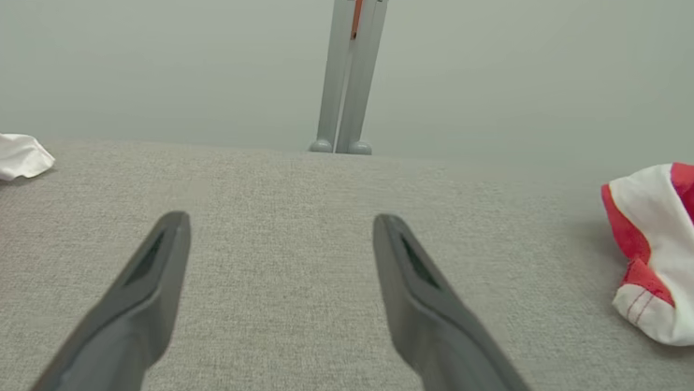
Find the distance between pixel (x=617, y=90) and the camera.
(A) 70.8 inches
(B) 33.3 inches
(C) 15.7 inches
B
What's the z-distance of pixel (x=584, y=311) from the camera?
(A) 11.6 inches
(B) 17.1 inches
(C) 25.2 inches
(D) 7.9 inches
A
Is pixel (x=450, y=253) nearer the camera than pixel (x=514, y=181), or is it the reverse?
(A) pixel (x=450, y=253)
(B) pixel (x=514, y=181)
A
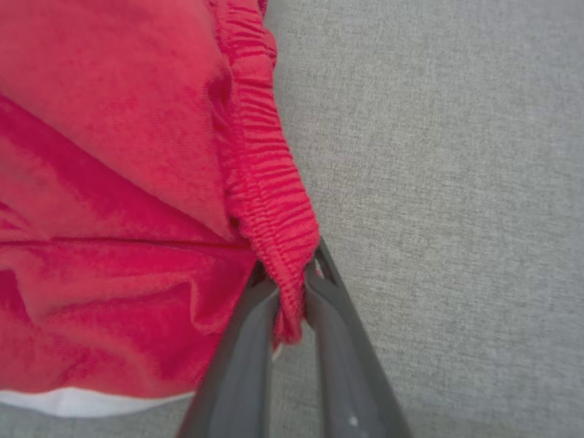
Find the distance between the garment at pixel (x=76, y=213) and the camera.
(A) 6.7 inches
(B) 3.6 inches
B
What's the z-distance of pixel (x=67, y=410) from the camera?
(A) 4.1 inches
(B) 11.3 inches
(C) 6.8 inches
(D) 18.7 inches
A
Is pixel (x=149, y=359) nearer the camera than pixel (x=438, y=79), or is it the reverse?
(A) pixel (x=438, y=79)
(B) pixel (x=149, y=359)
B
